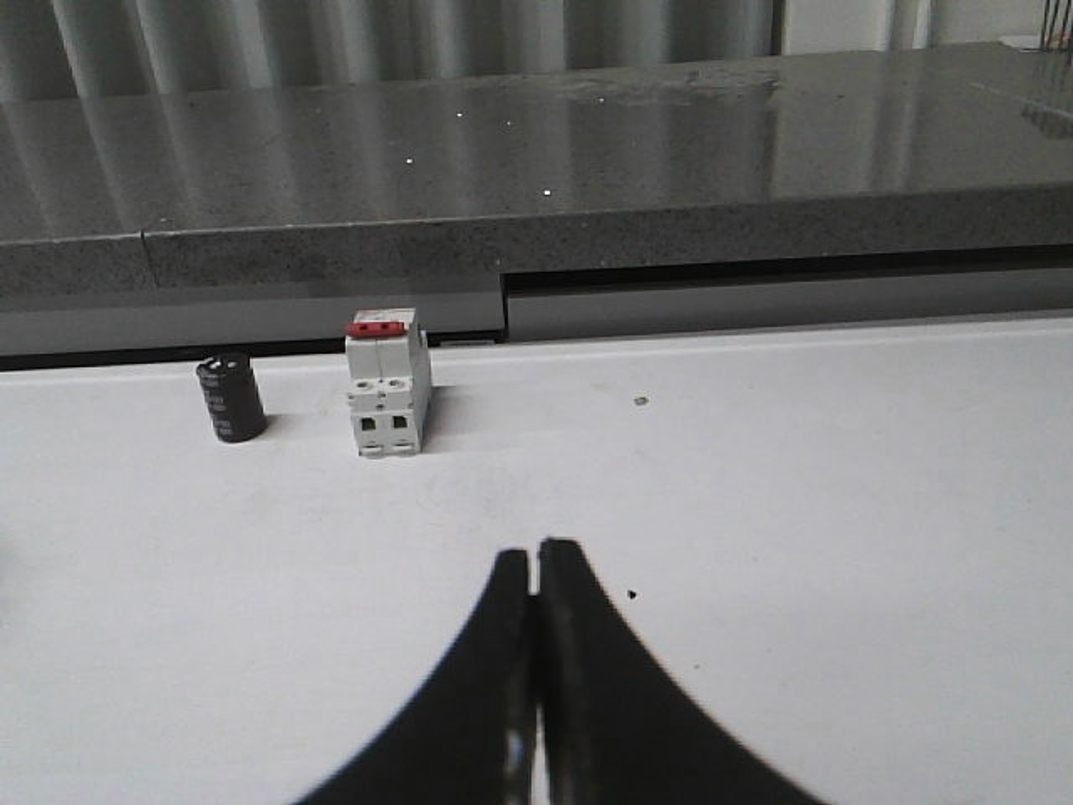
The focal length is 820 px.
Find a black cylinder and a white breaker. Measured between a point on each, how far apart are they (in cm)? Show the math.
Black cylinder: at (228, 386), depth ≈ 47.4 cm
White breaker: at (389, 361), depth ≈ 45.9 cm
Difference across the image ≈ 9.5 cm
Depth difference = 47.4 - 45.9 = 1.5 cm
Distance = sqrt(difference across the image^2 + depth difference^2) = sqrt(9.5^2 + 1.5^2) = 9.6 cm
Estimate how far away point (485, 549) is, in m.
0.395
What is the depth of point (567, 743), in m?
0.076
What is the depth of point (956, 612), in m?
0.342
